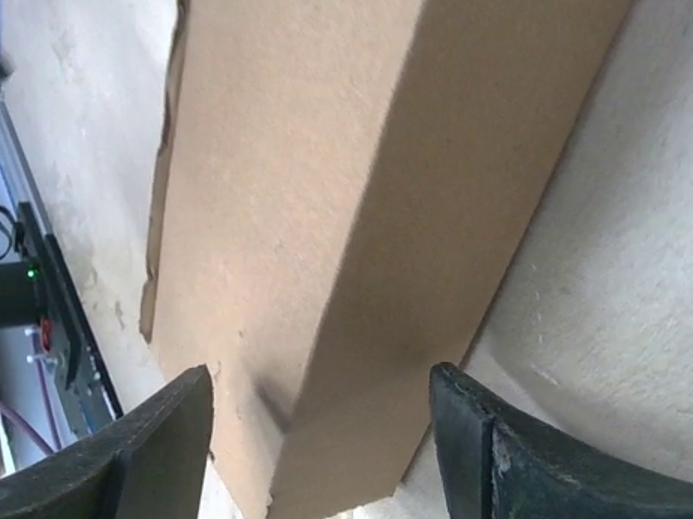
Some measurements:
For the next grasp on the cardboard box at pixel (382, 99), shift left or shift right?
right
